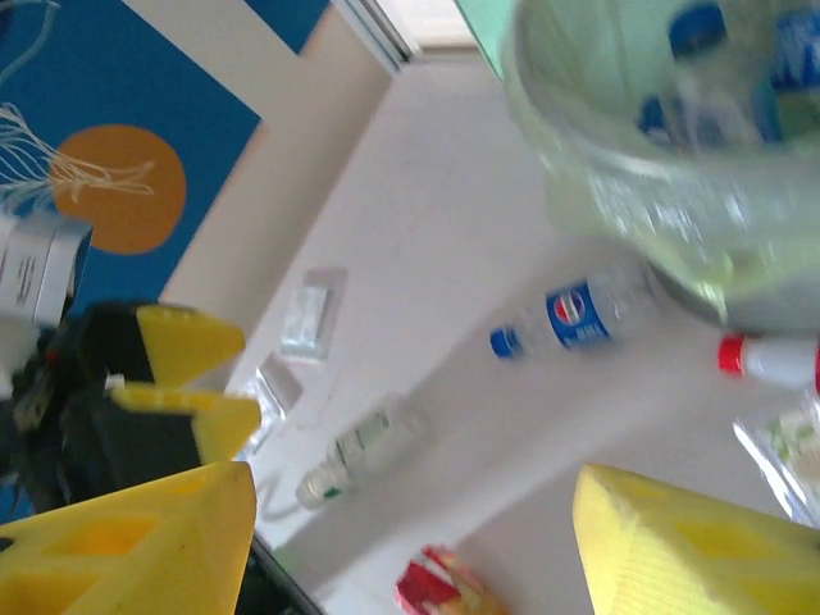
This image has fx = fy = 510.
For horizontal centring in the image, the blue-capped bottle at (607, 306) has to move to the left.
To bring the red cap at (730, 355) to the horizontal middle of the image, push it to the left.
